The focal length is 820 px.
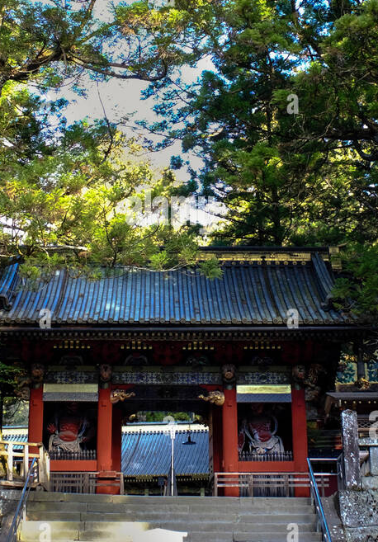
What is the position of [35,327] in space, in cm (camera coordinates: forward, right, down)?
(1600, -300, 111)

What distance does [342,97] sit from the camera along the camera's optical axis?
50.7 ft

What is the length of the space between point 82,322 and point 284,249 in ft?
17.4

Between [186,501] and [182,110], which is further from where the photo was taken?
[182,110]

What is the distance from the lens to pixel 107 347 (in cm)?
1718

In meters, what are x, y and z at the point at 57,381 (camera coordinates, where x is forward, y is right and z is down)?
(17.36, -2.78, 2.33)

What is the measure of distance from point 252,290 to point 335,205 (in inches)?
213

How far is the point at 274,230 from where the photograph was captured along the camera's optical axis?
881 inches

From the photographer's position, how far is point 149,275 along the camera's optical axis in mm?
18758

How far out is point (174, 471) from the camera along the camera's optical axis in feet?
75.2

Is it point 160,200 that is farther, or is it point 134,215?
point 160,200

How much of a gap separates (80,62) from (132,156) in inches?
88.6

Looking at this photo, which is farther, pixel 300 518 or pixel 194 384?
pixel 194 384

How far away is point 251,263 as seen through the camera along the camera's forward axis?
752 inches

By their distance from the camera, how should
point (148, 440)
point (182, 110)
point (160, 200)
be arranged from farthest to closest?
point (148, 440), point (182, 110), point (160, 200)

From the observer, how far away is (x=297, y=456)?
16.9m

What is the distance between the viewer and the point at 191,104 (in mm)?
19617

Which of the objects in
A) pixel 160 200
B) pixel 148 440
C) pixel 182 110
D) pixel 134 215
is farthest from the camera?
pixel 148 440

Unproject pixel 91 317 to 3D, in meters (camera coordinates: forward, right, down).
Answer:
(16.35, -1.95, 0.92)

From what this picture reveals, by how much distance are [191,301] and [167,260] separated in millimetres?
5913

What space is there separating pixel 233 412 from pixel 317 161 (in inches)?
217

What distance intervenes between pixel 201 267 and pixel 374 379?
7.92 m

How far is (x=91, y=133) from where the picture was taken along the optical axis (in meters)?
13.8
